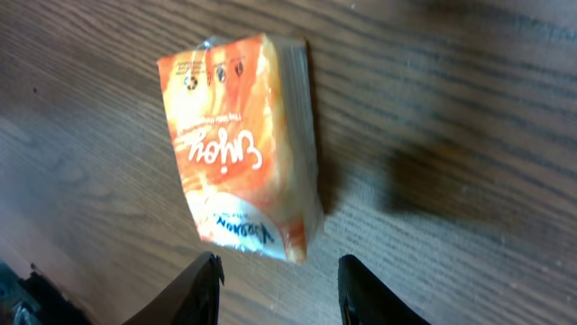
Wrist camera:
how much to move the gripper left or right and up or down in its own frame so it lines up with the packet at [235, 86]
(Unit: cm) It's 1.5 cm left and 5.5 cm up in the gripper's frame.
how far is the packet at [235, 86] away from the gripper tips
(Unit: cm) Something like 5.9 cm.
